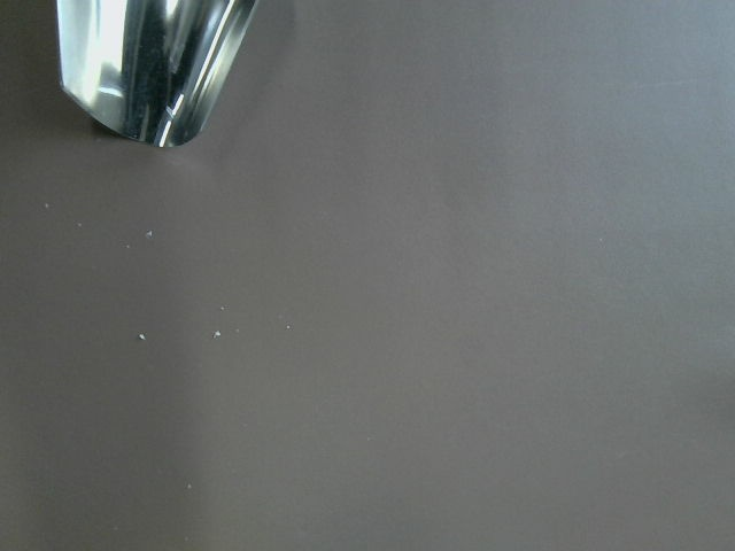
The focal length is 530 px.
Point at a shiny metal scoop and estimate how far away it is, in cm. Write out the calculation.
Position in the image: (146, 63)
Opposite edges: (61, 73), (226, 73)
Apparent size = 226 - 61 = 165 px
Actual size ~ 7.6 cm
Distance = focal length * actual size / apparent size = 530 * 7.6 / 165 = 24.4 cm
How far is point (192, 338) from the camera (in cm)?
29.0
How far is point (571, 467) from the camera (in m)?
0.320
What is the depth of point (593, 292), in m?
0.311
